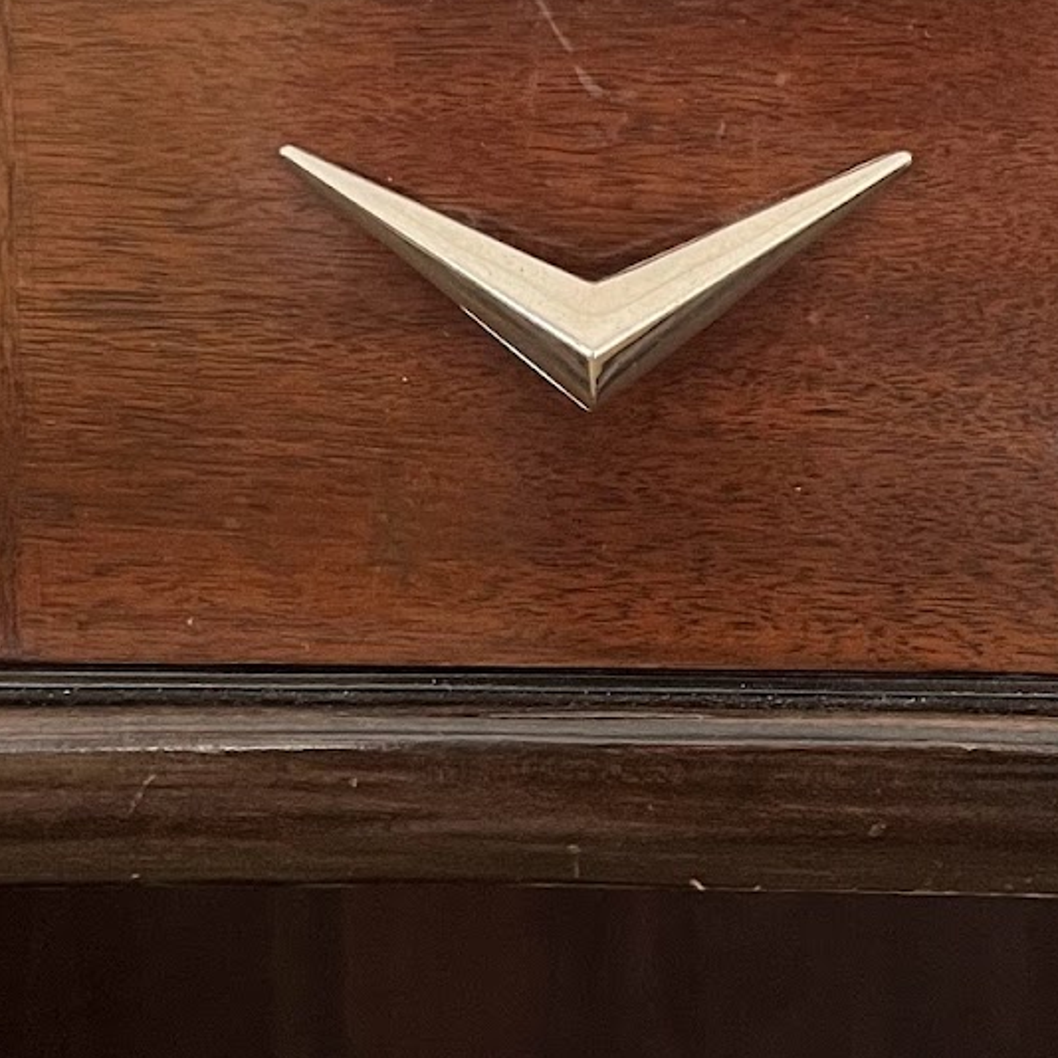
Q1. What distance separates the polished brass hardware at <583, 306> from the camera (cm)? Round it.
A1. 44

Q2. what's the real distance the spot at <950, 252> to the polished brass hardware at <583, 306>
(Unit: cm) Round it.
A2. 5

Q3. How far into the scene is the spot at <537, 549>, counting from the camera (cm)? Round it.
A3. 45

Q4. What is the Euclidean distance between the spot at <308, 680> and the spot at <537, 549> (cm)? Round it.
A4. 4

